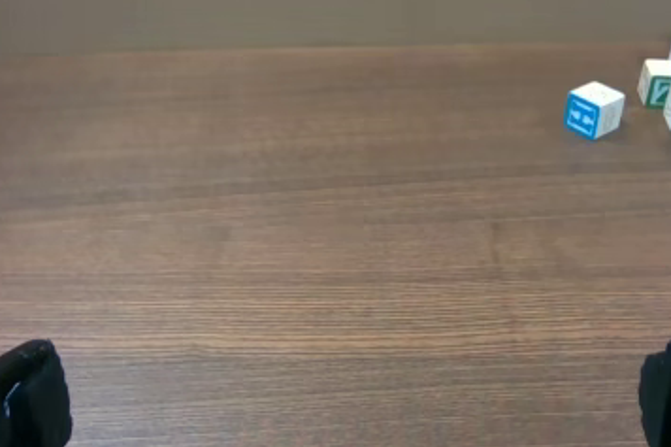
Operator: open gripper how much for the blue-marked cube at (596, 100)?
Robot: My estimate is 4.1 cm.
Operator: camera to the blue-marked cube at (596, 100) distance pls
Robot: I'd say 45.6 cm.
